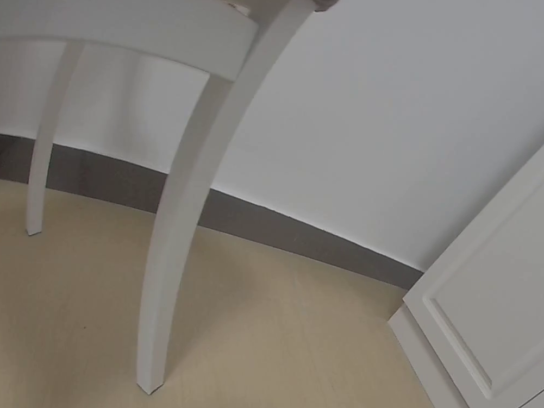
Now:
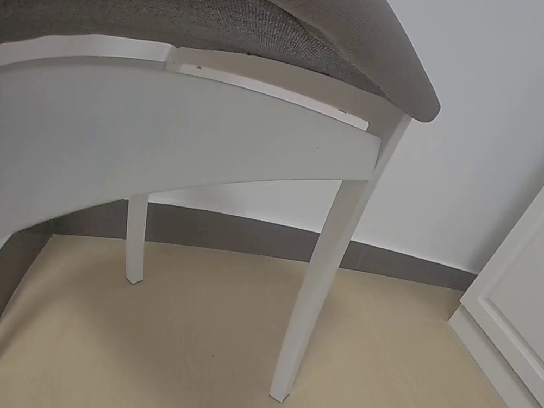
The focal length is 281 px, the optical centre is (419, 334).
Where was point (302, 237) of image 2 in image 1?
[232, 206]
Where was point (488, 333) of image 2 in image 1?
[430, 339]
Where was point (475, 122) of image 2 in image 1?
[444, 102]
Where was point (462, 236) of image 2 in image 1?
[416, 230]
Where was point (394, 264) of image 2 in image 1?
[335, 251]
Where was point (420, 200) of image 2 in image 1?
[371, 180]
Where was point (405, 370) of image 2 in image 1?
[321, 372]
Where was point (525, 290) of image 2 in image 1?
[476, 292]
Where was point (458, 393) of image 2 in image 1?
[385, 404]
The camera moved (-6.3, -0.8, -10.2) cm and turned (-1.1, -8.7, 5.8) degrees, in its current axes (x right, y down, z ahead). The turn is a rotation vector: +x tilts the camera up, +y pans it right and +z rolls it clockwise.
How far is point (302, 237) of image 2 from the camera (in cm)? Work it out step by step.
In image 1: (232, 206)
Lens distortion: too large to triangulate
Estimated depth ≈ 66.1 cm
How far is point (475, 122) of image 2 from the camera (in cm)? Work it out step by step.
In image 1: (444, 102)
Lens distortion: too large to triangulate
Estimated depth ≈ 62.5 cm
